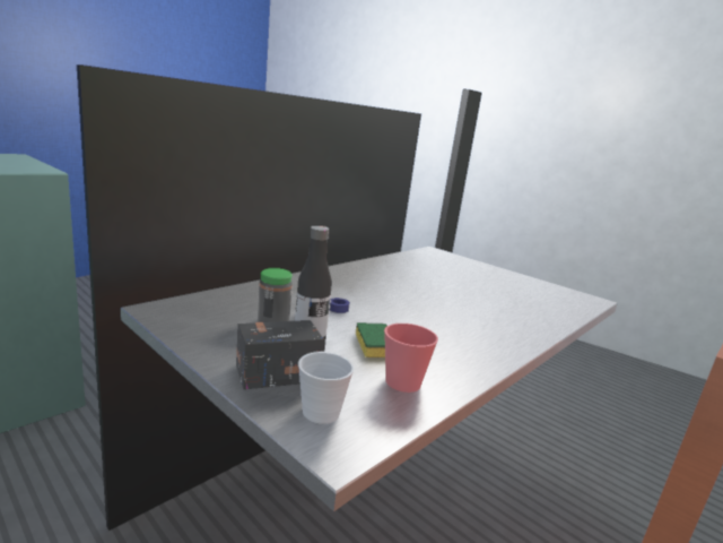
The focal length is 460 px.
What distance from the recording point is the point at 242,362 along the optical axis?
0.703 metres

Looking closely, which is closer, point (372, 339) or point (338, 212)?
point (372, 339)

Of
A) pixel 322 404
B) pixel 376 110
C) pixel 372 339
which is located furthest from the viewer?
pixel 376 110

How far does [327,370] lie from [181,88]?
73.0 cm

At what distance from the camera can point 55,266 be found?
1.445 m

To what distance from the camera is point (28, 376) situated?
1.475m

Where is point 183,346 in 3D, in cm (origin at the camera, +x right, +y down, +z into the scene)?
(-31.6, 13.4, 79.8)

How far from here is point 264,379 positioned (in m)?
0.707

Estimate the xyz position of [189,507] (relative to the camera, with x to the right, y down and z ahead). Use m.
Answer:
(-0.501, 0.683, 1.305)

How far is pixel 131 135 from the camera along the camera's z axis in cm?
95.4

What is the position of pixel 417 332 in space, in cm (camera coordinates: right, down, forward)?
(9.3, 10.3, 79.6)

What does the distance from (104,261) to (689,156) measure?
8.810ft

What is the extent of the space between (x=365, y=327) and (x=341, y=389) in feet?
0.942

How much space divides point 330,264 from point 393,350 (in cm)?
83.9

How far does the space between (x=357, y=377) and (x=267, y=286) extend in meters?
0.249

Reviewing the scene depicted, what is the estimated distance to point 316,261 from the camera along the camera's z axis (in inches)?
30.60

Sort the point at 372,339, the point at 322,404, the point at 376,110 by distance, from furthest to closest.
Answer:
the point at 376,110, the point at 372,339, the point at 322,404

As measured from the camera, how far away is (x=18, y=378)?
145.3 cm

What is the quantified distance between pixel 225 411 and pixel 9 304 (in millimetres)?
1144

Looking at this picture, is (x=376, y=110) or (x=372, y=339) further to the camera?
(x=376, y=110)

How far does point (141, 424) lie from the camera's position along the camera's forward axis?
1.175 meters

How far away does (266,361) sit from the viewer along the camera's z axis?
2.290ft
